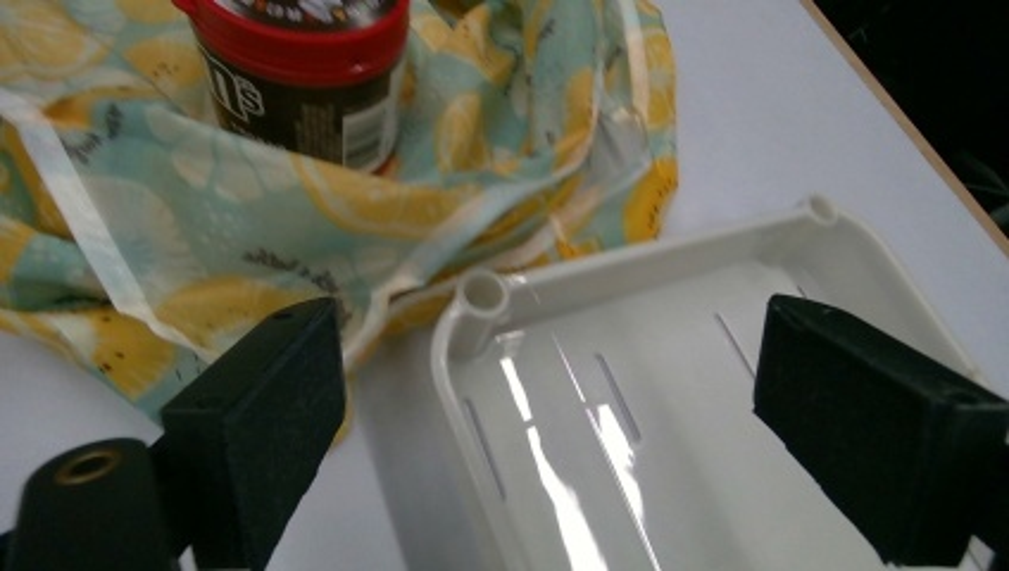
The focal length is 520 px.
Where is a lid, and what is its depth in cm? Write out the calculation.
Pixel: (310, 41)
Endpoints: (203, 42), (403, 42)
Span in the image = 403 − 203 = 200 px
Actual span ≈ 5.4 cm
Depth = focal length × actual span / span in the image = 520 × 5.4 / 200 = 14.0 cm
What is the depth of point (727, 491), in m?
0.192
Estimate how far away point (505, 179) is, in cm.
16.1
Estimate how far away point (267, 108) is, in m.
0.152
